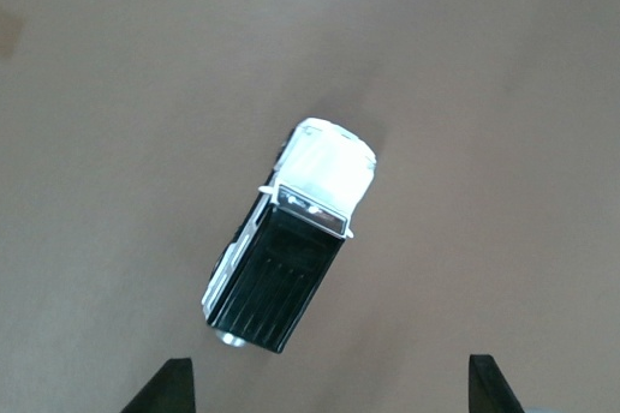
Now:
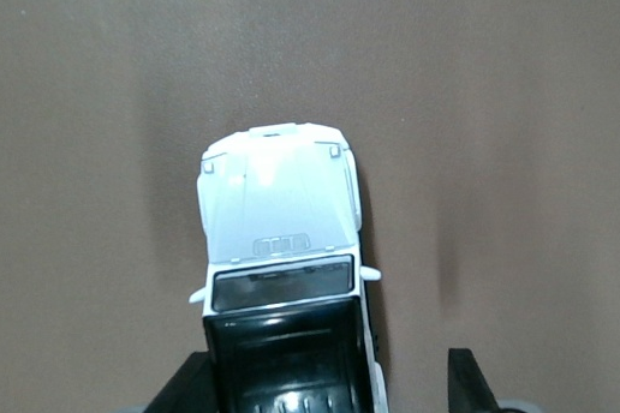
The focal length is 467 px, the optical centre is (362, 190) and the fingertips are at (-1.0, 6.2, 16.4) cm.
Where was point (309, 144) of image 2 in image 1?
[361, 154]
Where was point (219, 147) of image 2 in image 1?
[318, 124]
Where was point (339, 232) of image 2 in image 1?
[347, 204]
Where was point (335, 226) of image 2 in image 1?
[348, 200]
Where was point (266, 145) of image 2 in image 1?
[341, 140]
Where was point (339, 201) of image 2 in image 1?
[358, 190]
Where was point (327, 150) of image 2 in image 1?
[367, 163]
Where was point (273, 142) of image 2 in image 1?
[345, 141]
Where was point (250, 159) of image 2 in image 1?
[330, 141]
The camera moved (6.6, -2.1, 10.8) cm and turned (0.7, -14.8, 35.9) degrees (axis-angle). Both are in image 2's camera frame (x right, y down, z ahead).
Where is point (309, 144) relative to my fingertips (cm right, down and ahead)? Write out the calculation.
In image 1: (361, 154)
Lens distortion: small
With the camera's turn undone = (361, 154) rotated by (-0.7, 14.8, -35.9) degrees = (456, 129)
Shift in x = 456 - 309 = 147 px
Pixels from centre = 456 - 362 = 94 px
Depth = (focal length * move right - pixels from centre * move ahead) / shift = (467 * 6.6 - 94 * 10.8) / 147 = (3082.2 - 1015.2) / 147 = 2067 / 147 = 14.1 cm
Right of the camera = (x - centre x) * depth / focal length = (309 - 362) * 14.1 / 467 = -1.6 cm
Down from the camera = (y - centre y) * depth / focal length = (144 - 190) * 14.1 / 467 = -1.4 cm
From the fingertips = (right, down, depth) - fingertips = (-1.6, -1.4, 14.1) - (-1.0, 6.2, 16.4) = (-0.6, -7.6, -2.3) cm
Between the fingers? no
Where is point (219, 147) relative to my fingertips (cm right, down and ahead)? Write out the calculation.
In image 1: (318, 124)
Lens distortion: small
With the camera's turn undone = (318, 124) rotated by (-0.7, 14.8, -35.9) degrees = (403, 131)
Shift in x = 403 - 219 = 184 px
Pixels from centre = 403 - 362 = 41 px
Depth = (focal length * move right - pixels from centre * move ahead) / shift = (467 * 6.6 - 41 * 10.8) / 184 = (3082.2 - 442.8) / 184 = 2639.4 / 184 = 14.3 cm
Right of the camera = (x - centre x) * depth / focal length = (219 - 362) * 14.3 / 467 = -4.4 cm
Down from the camera = (y - centre y) * depth / focal length = (147 - 190) * 14.3 / 467 = -1.3 cm
From the fingertips = (right, down, depth) - fingertips = (-4.4, -1.3, 14.3) - (-1.0, 6.2, 16.4) = (-3.4, -7.5, -2.1) cm
Between the fingers? no
